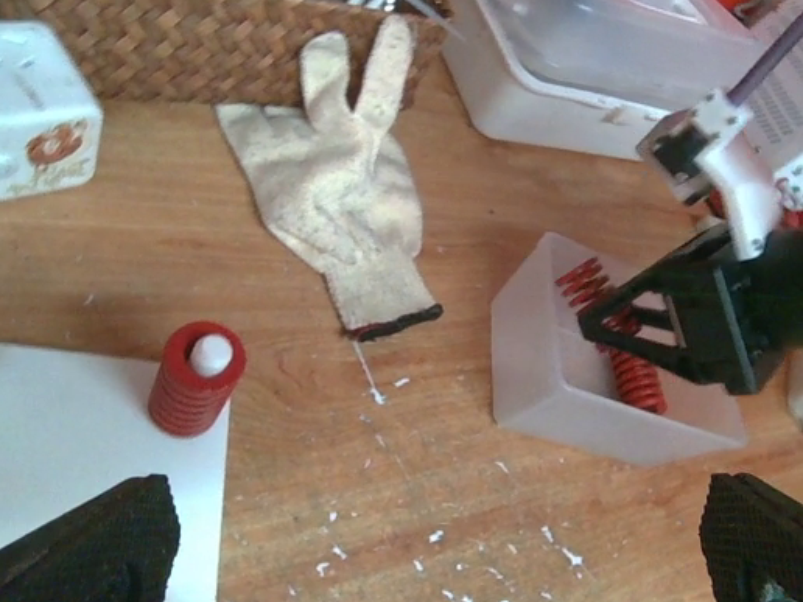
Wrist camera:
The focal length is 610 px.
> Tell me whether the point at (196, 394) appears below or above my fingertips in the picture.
Above
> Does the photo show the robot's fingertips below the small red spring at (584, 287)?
Yes
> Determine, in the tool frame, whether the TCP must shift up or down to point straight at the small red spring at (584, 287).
Down
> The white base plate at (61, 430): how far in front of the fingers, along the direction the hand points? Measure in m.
Approximately 0.117 meters
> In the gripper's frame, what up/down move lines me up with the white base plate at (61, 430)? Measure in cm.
8.1 centimeters down
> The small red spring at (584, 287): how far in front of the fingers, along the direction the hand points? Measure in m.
Approximately 0.254 meters
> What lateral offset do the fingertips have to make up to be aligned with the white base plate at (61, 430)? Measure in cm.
14.9 centimeters left
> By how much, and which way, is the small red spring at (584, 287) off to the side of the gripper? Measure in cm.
8.5 centimeters right
